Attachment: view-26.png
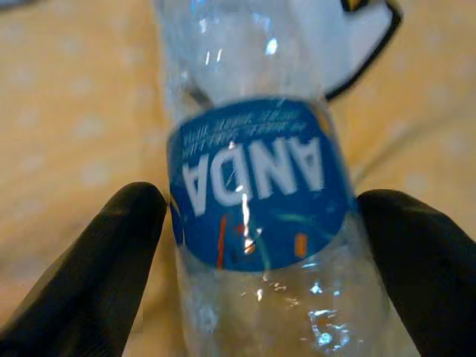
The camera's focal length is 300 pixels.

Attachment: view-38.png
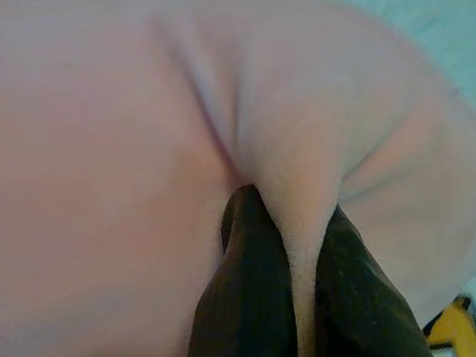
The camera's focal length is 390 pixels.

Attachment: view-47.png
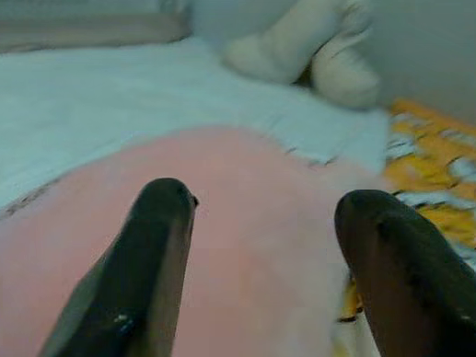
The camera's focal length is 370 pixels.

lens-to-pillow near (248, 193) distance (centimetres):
27
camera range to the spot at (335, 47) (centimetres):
100
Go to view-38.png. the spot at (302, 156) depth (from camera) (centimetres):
8
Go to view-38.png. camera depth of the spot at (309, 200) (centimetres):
7
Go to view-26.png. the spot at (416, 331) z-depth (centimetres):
7
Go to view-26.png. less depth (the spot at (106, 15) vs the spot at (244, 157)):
spot at (244, 157)
